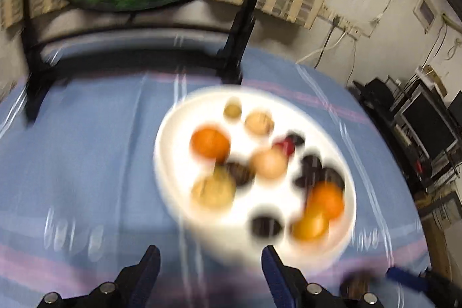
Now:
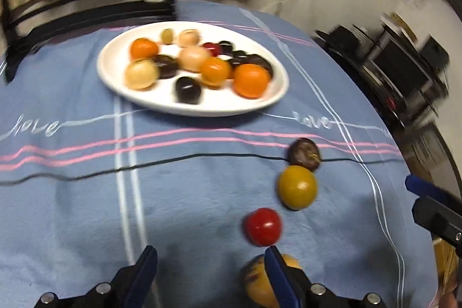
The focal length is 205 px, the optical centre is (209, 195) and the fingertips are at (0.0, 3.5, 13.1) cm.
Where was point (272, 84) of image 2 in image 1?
[345, 208]
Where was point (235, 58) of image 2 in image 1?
[310, 169]
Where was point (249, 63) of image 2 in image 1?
[325, 179]
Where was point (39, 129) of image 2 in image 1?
[78, 242]
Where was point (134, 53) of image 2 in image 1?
[200, 147]
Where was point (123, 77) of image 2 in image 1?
[191, 195]
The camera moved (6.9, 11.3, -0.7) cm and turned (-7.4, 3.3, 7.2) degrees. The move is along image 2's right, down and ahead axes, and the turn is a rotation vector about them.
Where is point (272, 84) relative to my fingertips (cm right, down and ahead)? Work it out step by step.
Match in image 1: (345, 208)
Lens distortion: too large to triangulate
Depth ~ 24.0 cm
Right of the camera ~ 8.6 cm
Down from the camera ~ -15.2 cm
From the fingertips = (right, down, depth) - fingertips = (8.6, -15.2, 24.0) - (0.0, 3.5, 13.1) = (8.6, -18.7, 10.9) cm
Is that point where the fingertips would close? no
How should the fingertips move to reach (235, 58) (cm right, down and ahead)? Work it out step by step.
Match in image 1: (310, 169)
Lens distortion: too large to triangulate
Depth ~ 23.2 cm
Right of the camera ~ 3.5 cm
Down from the camera ~ -18.7 cm
From the fingertips = (right, down, depth) - fingertips = (3.5, -18.7, 23.2) - (0.0, 3.5, 13.1) = (3.5, -22.2, 10.1) cm
Is that point where the fingertips would close? no
